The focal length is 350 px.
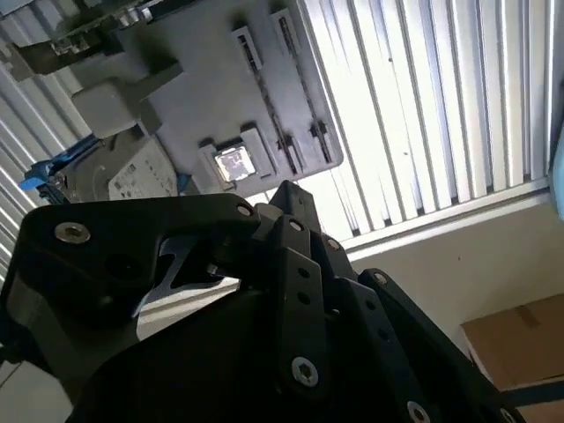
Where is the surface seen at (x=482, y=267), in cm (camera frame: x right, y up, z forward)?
(26.7, -7.5, 45.9)

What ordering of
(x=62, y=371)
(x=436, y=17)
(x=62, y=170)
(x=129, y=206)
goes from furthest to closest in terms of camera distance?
(x=436, y=17) → (x=62, y=170) → (x=129, y=206) → (x=62, y=371)

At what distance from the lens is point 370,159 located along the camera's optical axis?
375mm

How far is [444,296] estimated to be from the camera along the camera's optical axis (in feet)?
1.604

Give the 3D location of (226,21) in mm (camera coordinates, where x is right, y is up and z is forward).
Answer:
(-48, 163, 297)

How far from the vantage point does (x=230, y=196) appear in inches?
4.48

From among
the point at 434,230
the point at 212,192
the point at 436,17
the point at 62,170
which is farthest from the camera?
the point at 434,230

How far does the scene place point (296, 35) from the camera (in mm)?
290

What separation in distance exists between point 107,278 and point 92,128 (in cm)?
17.5

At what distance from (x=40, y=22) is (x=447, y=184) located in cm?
43.0

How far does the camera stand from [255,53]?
299 mm

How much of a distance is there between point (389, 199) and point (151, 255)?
0.359 metres

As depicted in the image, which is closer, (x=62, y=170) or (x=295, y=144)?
(x=62, y=170)

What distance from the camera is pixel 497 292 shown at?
48.2 cm

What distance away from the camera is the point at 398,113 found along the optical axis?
34.8 cm

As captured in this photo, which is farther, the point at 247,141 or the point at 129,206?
the point at 247,141

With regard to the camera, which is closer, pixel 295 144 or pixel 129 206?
pixel 129 206

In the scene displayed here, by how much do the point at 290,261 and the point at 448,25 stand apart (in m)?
0.315

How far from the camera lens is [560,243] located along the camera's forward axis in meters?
0.437

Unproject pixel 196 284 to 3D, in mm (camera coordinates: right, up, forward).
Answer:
(-25, -21, 102)

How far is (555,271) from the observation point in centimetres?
46.3

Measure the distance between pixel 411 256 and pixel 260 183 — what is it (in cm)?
22.3

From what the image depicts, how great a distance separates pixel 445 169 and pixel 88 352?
1.282ft
